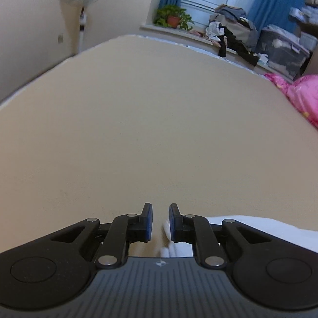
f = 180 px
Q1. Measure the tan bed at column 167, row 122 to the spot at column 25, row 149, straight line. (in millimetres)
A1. About 296 millimetres

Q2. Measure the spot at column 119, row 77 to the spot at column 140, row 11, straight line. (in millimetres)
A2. About 1540 millimetres

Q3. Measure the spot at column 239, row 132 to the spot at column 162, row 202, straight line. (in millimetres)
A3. About 316 millimetres

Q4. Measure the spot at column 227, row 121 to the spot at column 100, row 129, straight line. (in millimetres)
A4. About 334 millimetres

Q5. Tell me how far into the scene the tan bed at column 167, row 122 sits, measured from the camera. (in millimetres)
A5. About 395 millimetres

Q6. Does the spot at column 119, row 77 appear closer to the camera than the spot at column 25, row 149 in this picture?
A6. No

